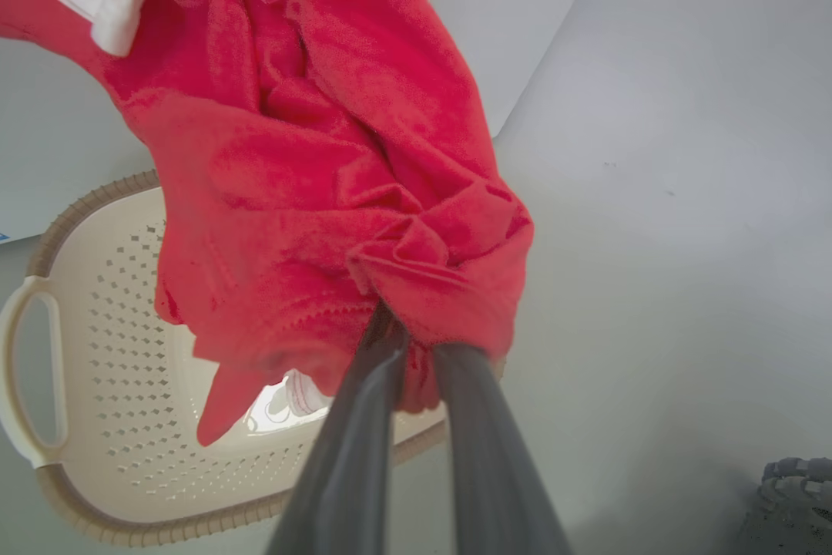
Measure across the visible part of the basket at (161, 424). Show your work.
Physical size ≈ 20.1 cm
Edges: (39, 246), (232, 527)
Size in the image = sqrt((232 - 39)^2 + (527 - 246)^2) = 341 px
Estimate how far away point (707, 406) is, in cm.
43.7
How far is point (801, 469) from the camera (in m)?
0.343
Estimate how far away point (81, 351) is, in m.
0.235
